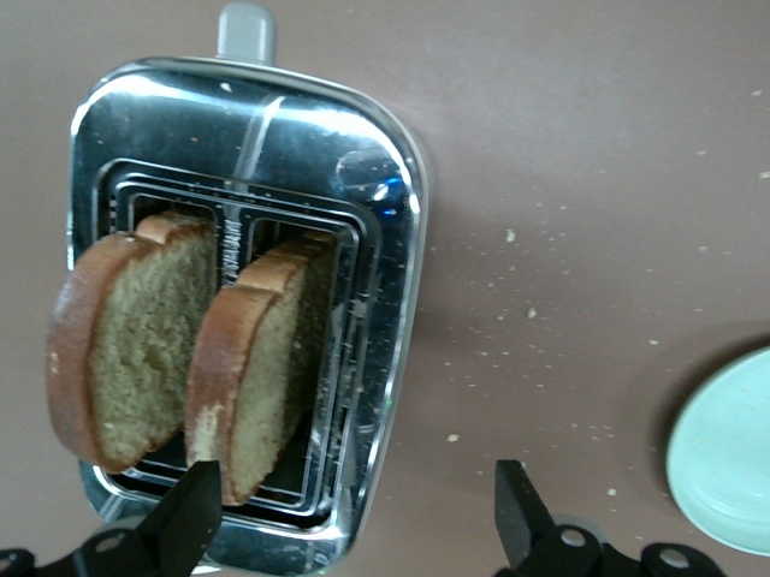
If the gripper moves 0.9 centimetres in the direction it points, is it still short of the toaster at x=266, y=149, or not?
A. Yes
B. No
A
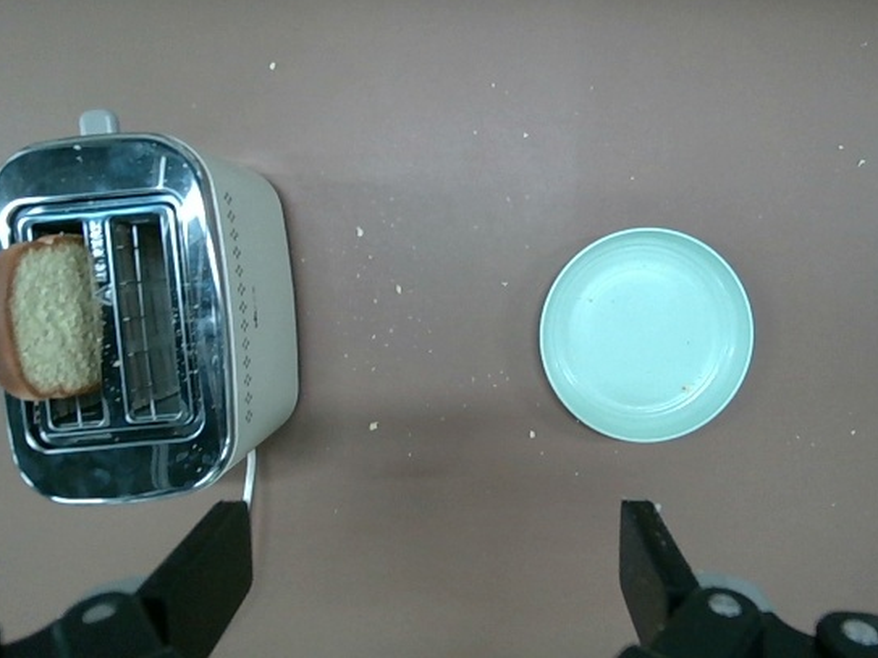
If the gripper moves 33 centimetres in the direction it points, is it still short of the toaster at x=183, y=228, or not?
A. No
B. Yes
A
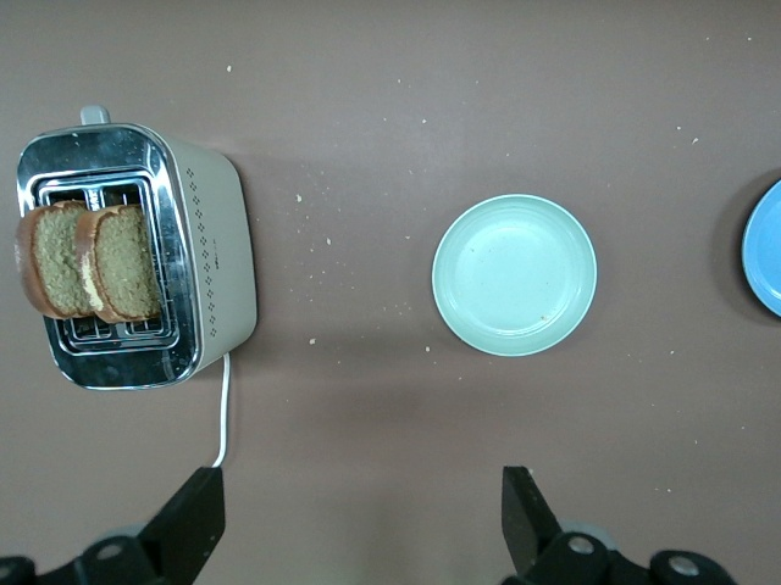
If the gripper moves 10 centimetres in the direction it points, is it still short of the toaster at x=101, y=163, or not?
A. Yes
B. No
A
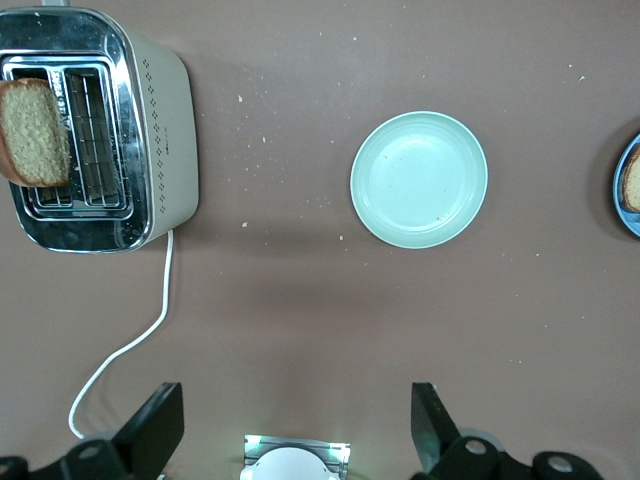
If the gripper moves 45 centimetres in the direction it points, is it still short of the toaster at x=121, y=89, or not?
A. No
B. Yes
A
